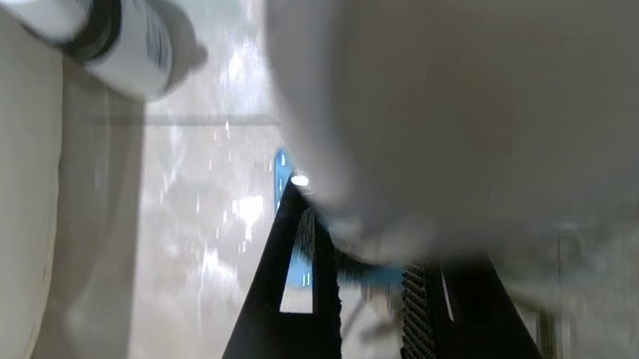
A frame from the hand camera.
In this image, the depth of the surface at (87, 9) is roughly 33.5 cm.
The depth at the surface at (373, 353) is 50.8 cm.
The 3D distance between the surface at (147, 36) and the surface at (30, 121) comes to 13.9 cm.
The picture puts the surface at (157, 30) at a depth of 46.6 cm.
Of the surface at (96, 195) and the surface at (147, 36), the shallower in depth is the surface at (147, 36).
Relative to the camera, the surface at (30, 121) sits at a depth of 46.2 cm.
